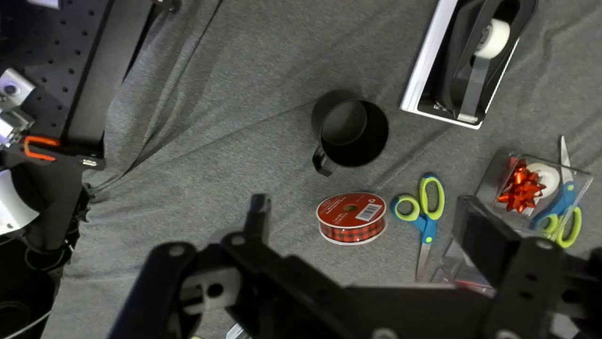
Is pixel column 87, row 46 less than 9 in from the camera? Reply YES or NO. NO
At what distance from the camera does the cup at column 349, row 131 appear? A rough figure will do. 19 in
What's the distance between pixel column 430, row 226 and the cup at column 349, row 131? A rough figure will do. 9 in
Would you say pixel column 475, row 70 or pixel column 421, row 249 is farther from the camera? pixel column 421, row 249
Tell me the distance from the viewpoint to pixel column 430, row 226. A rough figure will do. 22 in
